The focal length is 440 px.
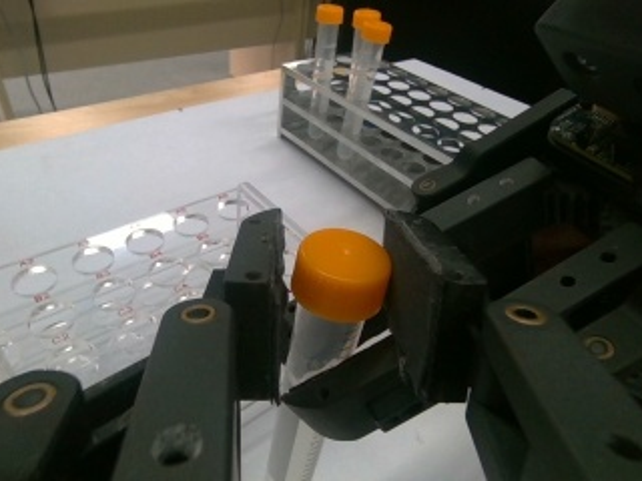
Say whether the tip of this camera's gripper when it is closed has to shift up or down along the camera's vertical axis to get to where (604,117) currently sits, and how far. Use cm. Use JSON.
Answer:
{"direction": "up", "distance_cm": 4.1}

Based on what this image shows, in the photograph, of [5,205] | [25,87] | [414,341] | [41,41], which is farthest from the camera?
[25,87]

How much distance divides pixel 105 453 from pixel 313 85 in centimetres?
34.9

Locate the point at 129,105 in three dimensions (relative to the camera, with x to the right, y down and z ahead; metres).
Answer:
(-0.229, -0.162, 0.504)

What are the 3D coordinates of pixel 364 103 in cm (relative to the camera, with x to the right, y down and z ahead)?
(3.3, -10.7, 34.3)

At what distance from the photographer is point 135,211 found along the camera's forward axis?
32.2 cm

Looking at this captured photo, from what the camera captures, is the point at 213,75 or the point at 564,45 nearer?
the point at 564,45

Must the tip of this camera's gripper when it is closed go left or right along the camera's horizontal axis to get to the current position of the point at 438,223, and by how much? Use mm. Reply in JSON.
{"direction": "right", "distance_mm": 33}

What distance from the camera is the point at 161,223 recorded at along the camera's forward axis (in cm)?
20.7

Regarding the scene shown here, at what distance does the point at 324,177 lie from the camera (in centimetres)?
38.7

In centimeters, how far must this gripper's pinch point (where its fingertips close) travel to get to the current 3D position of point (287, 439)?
4.8

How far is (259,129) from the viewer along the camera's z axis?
1.462 feet

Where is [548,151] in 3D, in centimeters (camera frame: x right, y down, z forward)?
(6.5, -2.6, 13.0)

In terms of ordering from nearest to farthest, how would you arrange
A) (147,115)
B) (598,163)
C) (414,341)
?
(414,341) → (598,163) → (147,115)

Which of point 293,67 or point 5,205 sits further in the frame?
point 293,67

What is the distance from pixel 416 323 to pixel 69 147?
398mm

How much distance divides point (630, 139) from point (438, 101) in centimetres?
25.5

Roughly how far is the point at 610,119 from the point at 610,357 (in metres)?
0.069

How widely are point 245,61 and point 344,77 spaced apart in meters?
1.918

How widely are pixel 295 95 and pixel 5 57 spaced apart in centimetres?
134.6

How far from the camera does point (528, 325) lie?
0.069 meters

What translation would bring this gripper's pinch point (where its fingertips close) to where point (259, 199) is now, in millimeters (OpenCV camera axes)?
(-34, -29, 117)

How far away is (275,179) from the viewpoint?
37.7cm

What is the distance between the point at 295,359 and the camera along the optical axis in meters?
0.116

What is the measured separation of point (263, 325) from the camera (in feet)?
0.255

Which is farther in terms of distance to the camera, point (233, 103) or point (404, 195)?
point (233, 103)

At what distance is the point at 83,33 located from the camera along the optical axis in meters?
1.338
